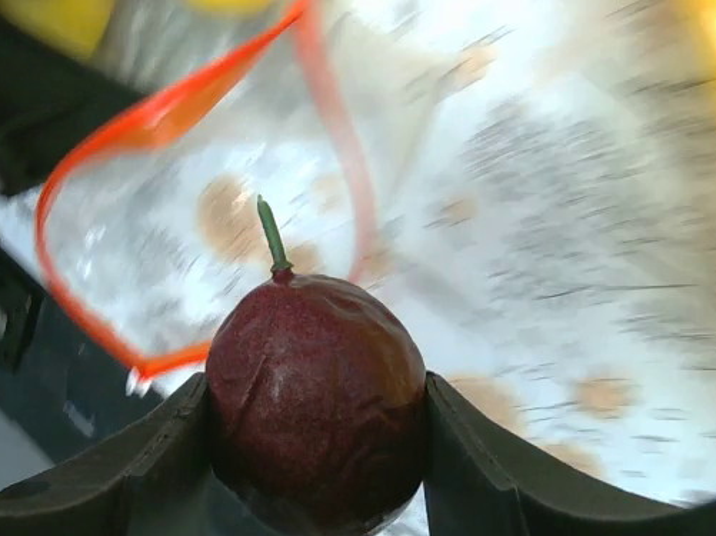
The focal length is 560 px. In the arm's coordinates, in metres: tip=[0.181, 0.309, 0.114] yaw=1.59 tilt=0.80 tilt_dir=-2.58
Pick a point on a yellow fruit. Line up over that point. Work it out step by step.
Yellow fruit: pixel (63, 7)
Spot straight below the gripper: (321, 387)
Error right in the image: about -0.202 m
Error up in the image: about 0.146 m
Image right, in the arm's axes = (cos(yaw), sin(yaw)) = (cos(1.59), sin(1.59)) = (-0.019, 1.000)
Image up, in the arm's axes = (-sin(yaw), cos(yaw)) = (-1.000, -0.019)
Move = error right * image right + error up * image up = -0.202 * (-0.019, 1.000) + 0.146 * (-1.000, -0.019) = (-0.142, -0.205) m
New position = tip + move = (0.181, 0.309) + (-0.142, -0.205) = (0.039, 0.104) m
Distance to move = sqrt((-0.142)^2 + (-0.205)^2) = 0.249 m
Lined up before moving (within 0.02 m)? 0.249 >= 0.02, so no
